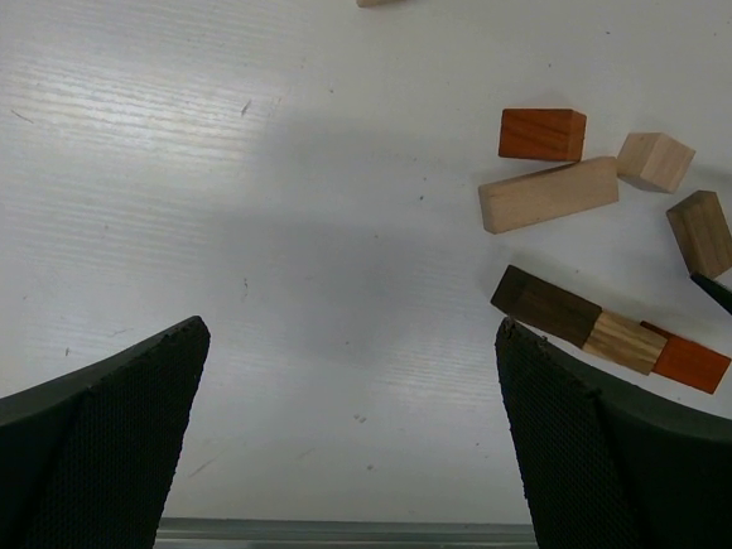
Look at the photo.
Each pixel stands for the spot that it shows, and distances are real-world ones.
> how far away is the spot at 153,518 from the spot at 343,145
About 22.5 centimeters.
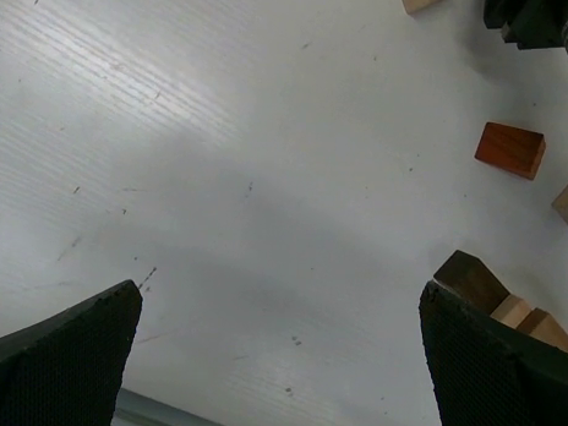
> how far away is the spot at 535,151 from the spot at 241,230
About 22.1 centimeters.
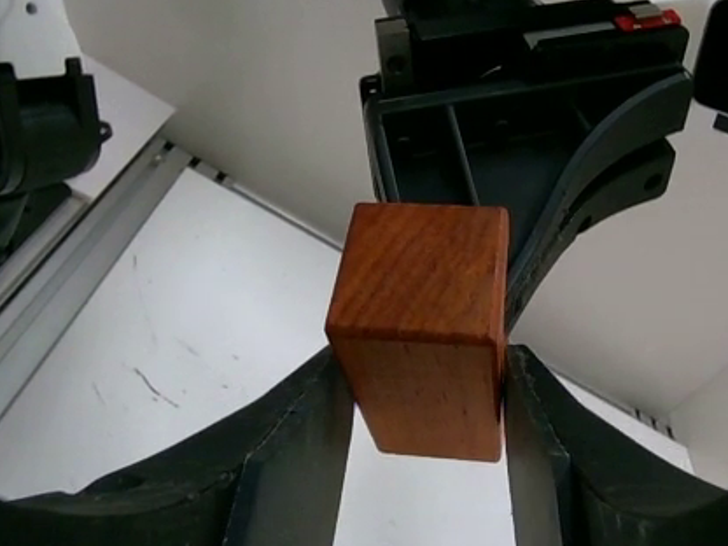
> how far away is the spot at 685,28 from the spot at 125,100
About 61.3 centimeters.
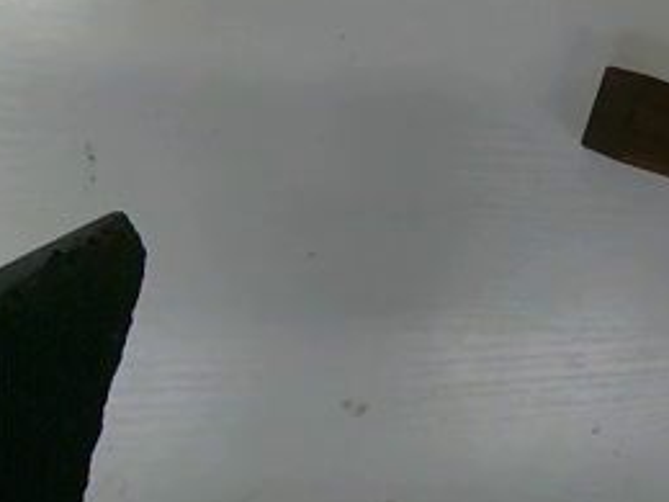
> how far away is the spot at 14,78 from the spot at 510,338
About 18.4 centimeters.
